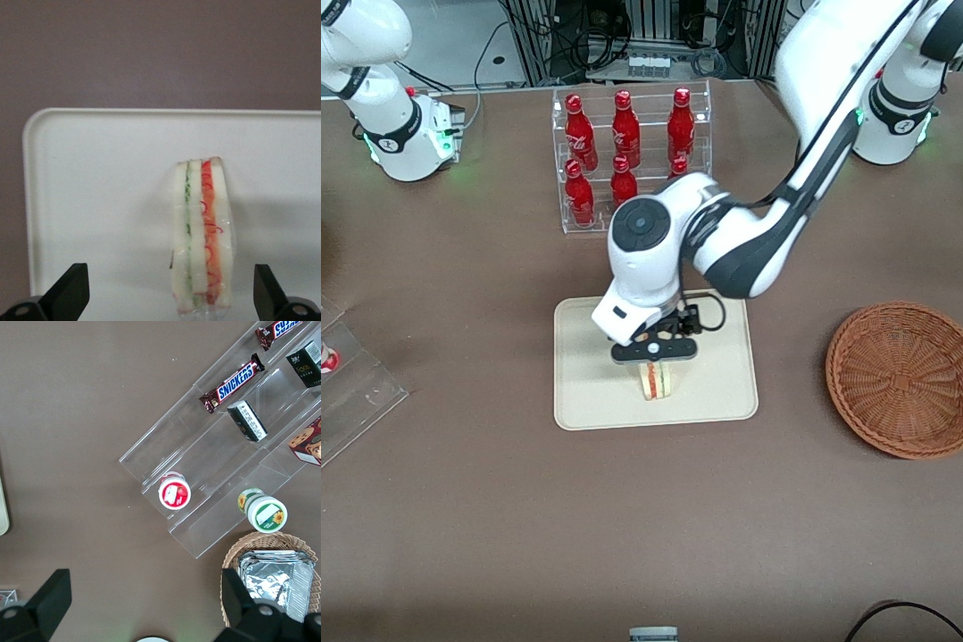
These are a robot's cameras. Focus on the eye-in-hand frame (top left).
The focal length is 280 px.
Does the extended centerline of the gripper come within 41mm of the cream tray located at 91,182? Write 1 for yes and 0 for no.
0
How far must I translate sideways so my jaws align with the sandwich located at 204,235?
The lateral offset of the sandwich located at 204,235 from the gripper fingertips is 20mm to the right.
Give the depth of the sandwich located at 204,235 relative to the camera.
Measured from the camera, the sandwich located at 204,235 is 236mm away.
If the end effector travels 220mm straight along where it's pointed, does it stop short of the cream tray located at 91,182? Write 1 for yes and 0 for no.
0
